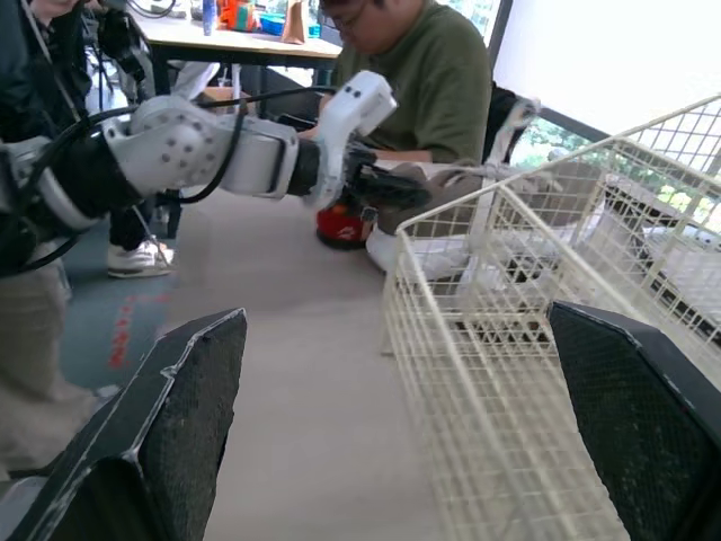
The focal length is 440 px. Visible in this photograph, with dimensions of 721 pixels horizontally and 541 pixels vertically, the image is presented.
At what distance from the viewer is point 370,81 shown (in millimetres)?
370

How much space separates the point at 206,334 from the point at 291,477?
196 mm

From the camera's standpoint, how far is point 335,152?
0.361m

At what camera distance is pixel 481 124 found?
87.6cm

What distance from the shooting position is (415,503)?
0.241 m

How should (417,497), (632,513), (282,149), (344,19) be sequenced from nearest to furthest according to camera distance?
(632,513) < (417,497) < (282,149) < (344,19)

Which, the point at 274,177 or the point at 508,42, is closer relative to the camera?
the point at 274,177

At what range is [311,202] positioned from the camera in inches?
15.14

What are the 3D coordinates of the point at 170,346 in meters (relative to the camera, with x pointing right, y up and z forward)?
(-0.032, -0.012, 0.074)

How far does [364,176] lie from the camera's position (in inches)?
14.73

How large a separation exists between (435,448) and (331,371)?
8.9cm

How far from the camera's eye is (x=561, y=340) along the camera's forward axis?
0.319 feet

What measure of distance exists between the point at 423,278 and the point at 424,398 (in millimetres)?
88

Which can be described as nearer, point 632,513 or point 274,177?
point 632,513

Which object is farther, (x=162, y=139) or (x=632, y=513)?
(x=162, y=139)

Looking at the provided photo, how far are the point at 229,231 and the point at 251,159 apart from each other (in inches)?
5.39

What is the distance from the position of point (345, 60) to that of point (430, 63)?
10.05 inches

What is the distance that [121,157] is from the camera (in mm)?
312

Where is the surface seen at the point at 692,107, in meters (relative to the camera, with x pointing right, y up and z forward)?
(0.209, 0.106, 0.275)

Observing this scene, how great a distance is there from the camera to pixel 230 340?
0.090 meters

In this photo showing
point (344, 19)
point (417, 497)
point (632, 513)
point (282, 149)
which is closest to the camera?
point (632, 513)

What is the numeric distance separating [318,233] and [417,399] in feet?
0.768

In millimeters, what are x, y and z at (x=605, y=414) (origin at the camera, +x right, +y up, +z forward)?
(43, -25, 78)
